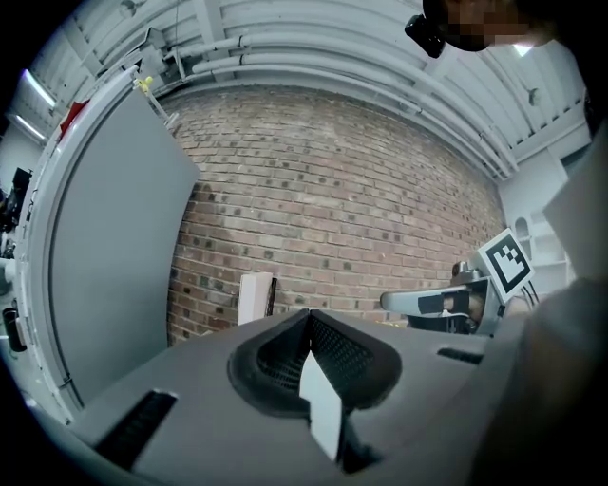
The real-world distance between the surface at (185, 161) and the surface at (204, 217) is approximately 273 mm.
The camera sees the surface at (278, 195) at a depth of 664 mm.
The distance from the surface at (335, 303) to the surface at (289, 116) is 1138 mm.
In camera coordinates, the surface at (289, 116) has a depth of 761 mm.
